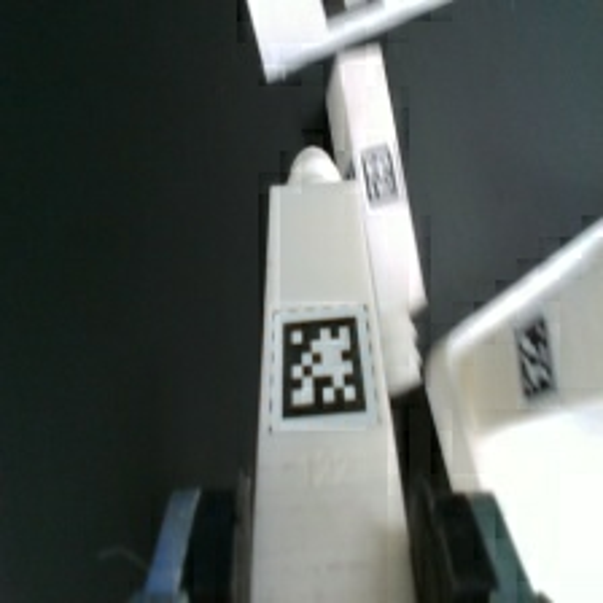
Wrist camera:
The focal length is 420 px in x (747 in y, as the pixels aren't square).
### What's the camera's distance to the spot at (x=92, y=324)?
10 inches.

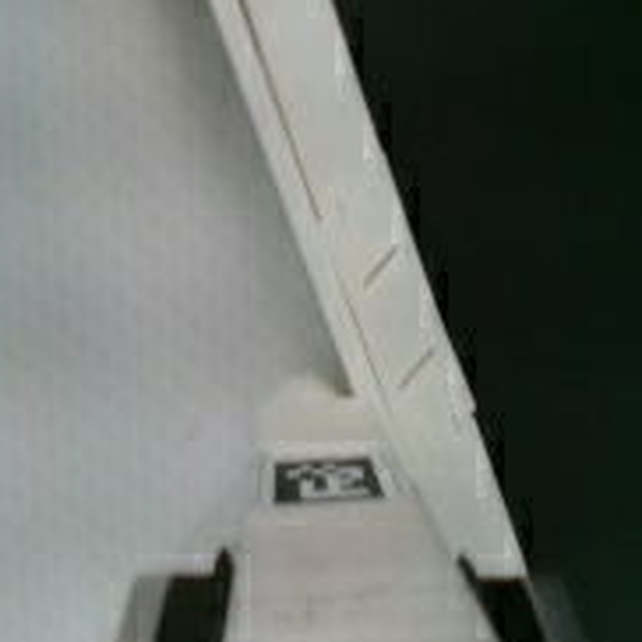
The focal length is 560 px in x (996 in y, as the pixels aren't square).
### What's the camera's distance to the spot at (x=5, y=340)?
7 inches.

